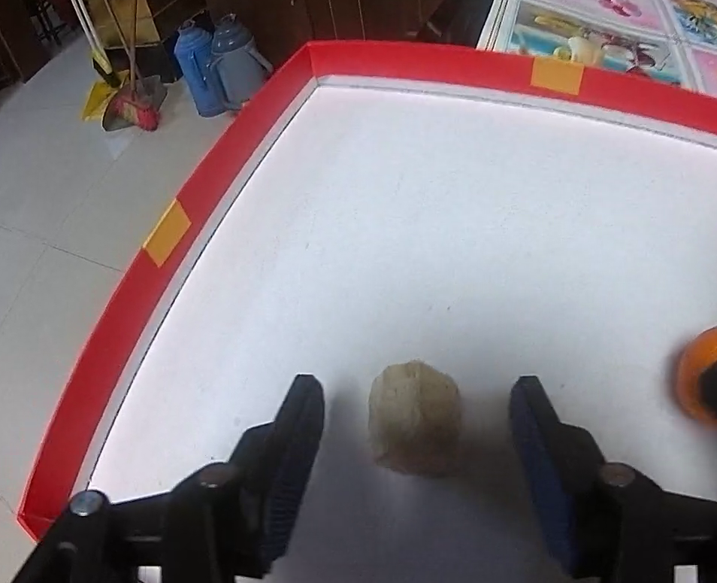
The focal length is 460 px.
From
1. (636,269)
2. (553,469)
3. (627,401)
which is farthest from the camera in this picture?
(636,269)

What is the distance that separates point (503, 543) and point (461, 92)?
0.20m

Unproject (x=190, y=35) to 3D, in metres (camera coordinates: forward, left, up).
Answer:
(1.325, 0.595, 0.842)

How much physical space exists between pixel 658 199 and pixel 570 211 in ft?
0.14

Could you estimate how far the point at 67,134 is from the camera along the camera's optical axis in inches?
69.84

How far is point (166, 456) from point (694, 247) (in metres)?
0.21

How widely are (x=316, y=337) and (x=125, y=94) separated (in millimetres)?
1953

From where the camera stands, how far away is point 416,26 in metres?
1.35

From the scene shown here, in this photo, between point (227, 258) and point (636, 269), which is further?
point (227, 258)

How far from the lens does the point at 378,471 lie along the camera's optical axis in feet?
0.43

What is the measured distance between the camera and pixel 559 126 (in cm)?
19.6

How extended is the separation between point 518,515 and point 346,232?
12.0 cm

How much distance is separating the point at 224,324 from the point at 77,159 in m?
1.92

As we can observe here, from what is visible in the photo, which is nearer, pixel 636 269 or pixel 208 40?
pixel 636 269

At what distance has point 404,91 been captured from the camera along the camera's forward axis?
228 mm

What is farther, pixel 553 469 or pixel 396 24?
pixel 396 24

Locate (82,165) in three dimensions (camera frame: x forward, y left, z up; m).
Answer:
(1.588, 1.132, 0.479)

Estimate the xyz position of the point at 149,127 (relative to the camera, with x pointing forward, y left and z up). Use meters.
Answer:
(1.598, 0.832, 0.616)

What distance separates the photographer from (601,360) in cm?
13.4

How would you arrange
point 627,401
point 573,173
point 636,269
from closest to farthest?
point 627,401 → point 636,269 → point 573,173

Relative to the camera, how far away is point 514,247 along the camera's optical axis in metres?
0.16

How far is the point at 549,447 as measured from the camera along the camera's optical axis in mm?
84

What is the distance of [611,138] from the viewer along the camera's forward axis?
18.7 cm
